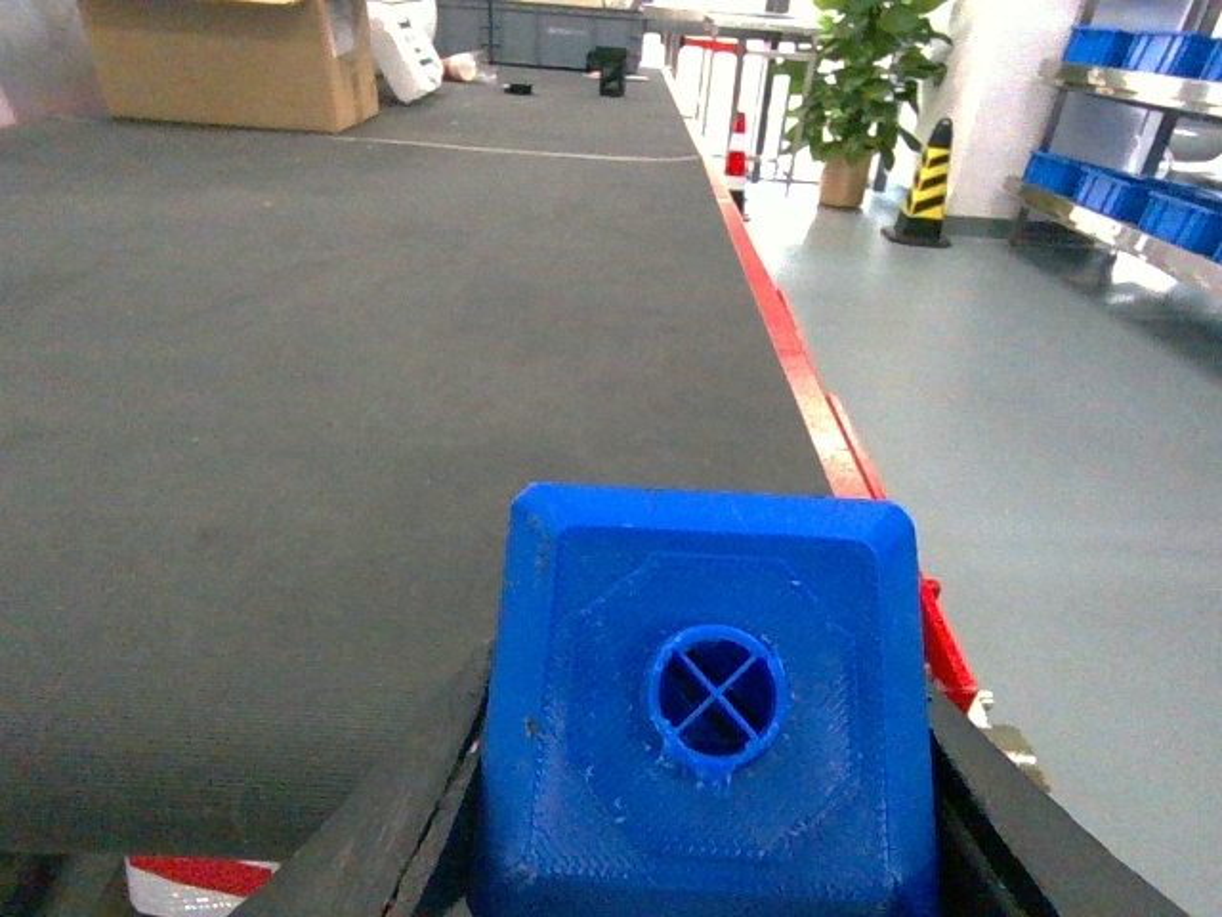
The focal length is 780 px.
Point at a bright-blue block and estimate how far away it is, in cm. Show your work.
Position in the image: (707, 736)
Opposite edges: (491, 701), (925, 701)
Size in the image = 925 - 491 = 434 px
Physical size ≈ 4.3 cm
Distance from the camera = focal length * physical size / size in the image = 780 * 4.3 / 434 = 7.7 cm
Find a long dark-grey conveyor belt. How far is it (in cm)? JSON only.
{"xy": [294, 358], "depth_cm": 68.7}
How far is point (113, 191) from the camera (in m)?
1.10
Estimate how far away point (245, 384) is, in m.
0.64
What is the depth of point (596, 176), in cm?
137.6
